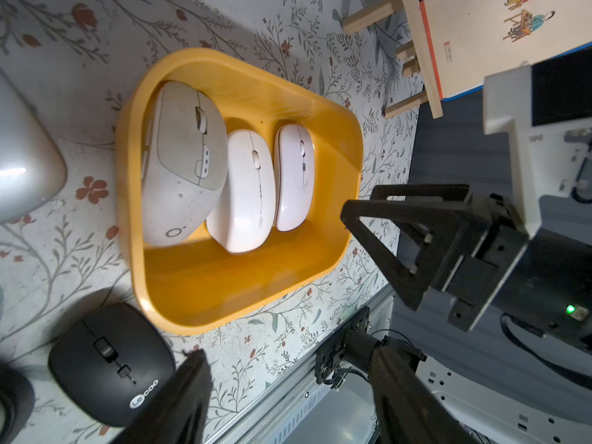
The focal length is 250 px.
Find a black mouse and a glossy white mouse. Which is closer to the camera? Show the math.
Black mouse: pixel (110, 358), depth ≈ 16.8 cm
Glossy white mouse: pixel (240, 219), depth ≈ 21.4 cm
Compare the depths: 16.8 < 21.4
Answer: black mouse
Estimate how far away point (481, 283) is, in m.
0.136
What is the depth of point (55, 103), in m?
0.141
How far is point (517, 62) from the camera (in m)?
0.332
